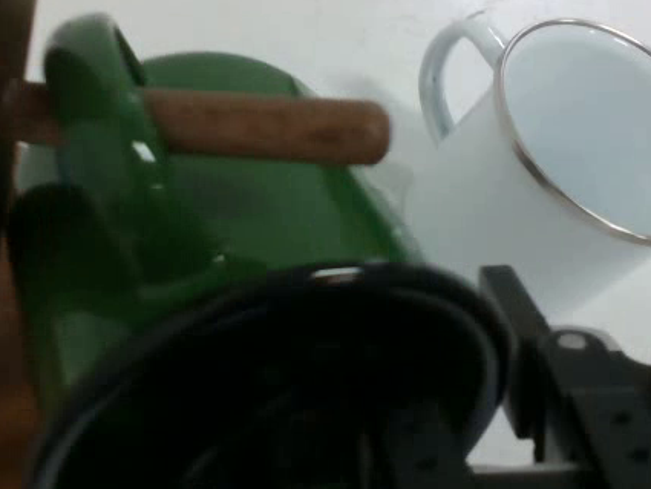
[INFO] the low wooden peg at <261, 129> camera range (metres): 0.12
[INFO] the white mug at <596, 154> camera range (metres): 0.33
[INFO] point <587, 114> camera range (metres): 0.33
